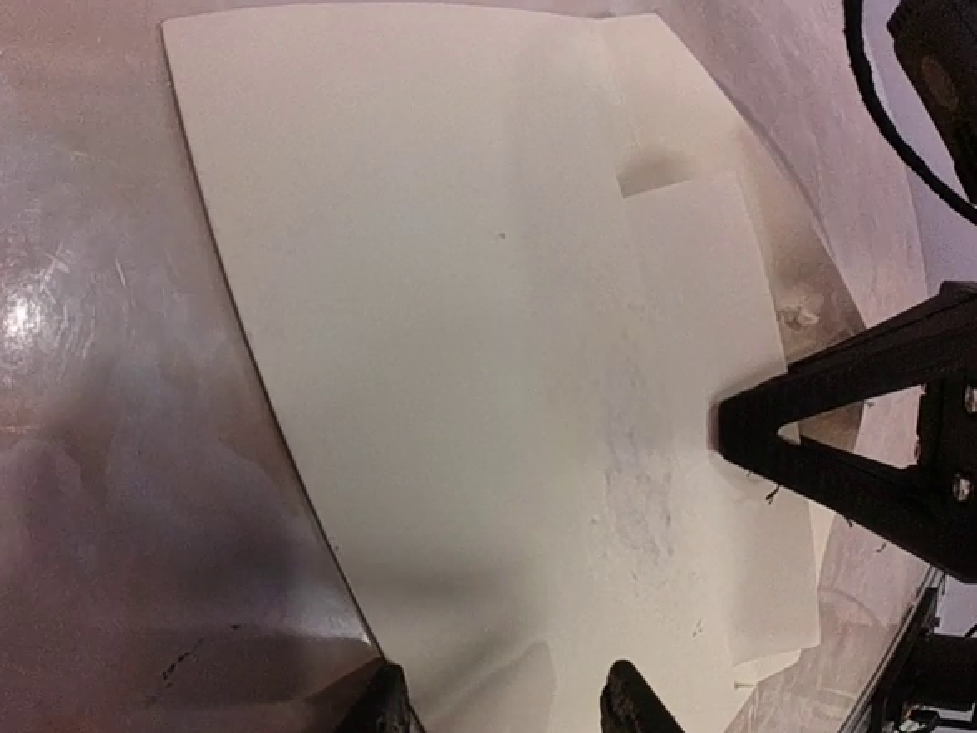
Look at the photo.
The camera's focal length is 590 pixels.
I need to know whether the paper @ x=490, y=379 is less than 40 mm from the hand's fingertips. No.
